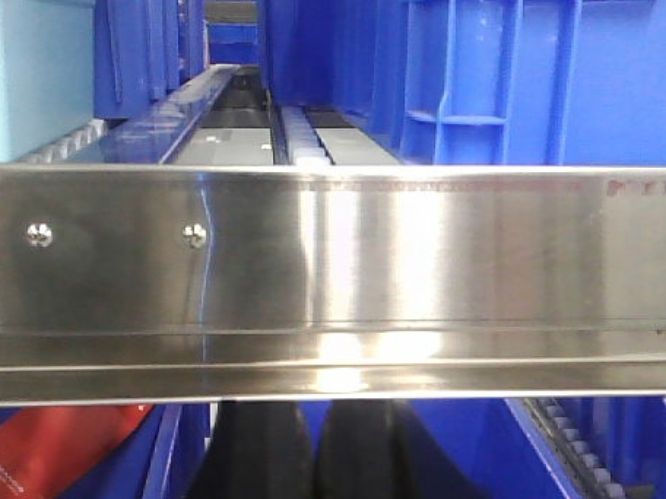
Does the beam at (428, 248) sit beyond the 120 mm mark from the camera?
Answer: Yes
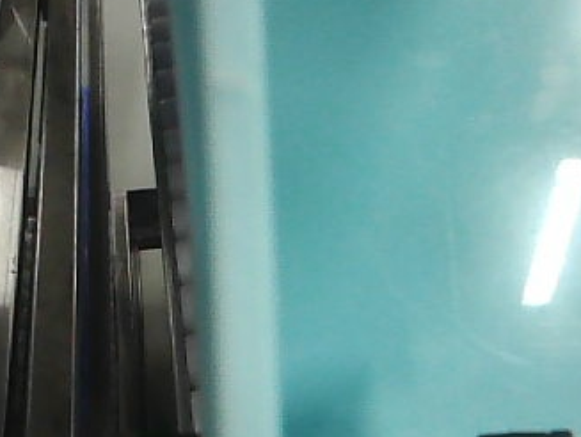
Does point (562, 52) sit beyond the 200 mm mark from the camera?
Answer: No
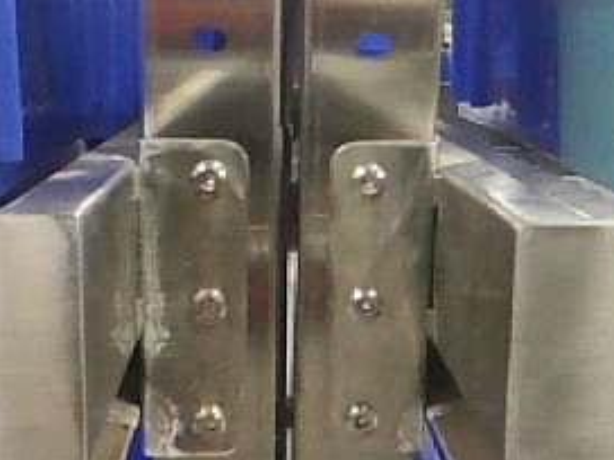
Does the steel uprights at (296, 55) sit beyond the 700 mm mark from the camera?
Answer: No
